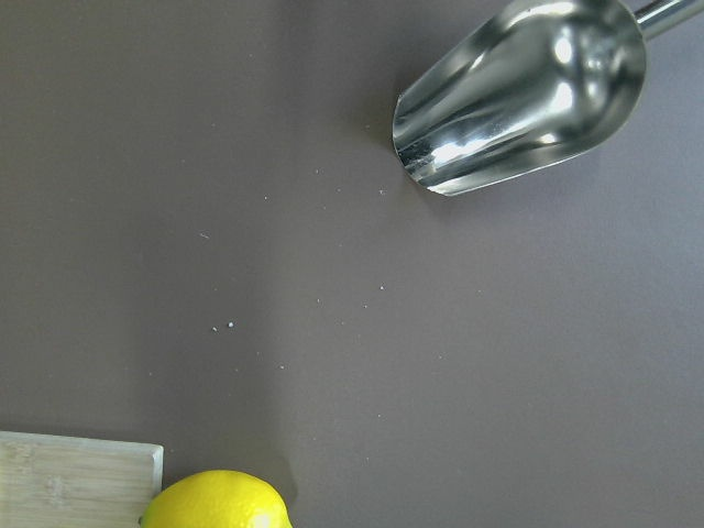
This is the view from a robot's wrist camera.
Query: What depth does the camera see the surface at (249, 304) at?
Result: 0.338m or so.
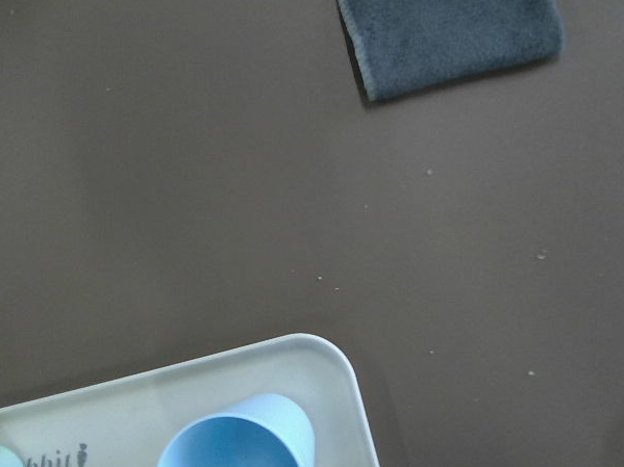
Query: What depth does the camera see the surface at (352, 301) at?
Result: 0.322m or so.
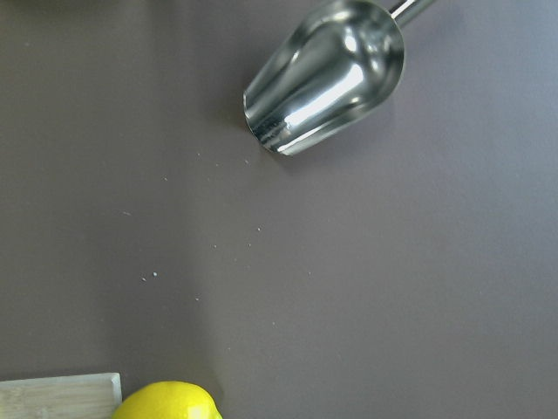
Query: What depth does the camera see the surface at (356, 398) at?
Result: 0.377m or so.
